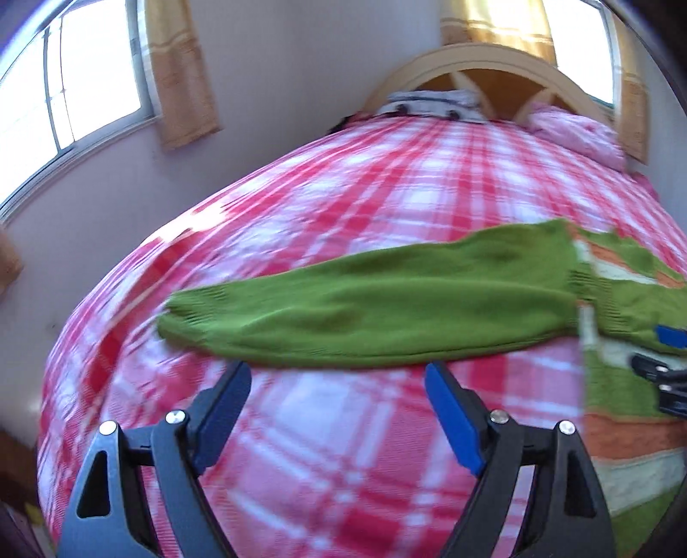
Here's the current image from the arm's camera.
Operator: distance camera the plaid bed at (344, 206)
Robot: The camera is separated from the plaid bed at (344, 206) by 350mm.
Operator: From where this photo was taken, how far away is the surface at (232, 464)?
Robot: The surface at (232, 464) lies at roughly 125mm from the camera.
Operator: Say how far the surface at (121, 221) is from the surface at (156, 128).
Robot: From the surface at (121, 221) to the surface at (156, 128) it is 481mm.
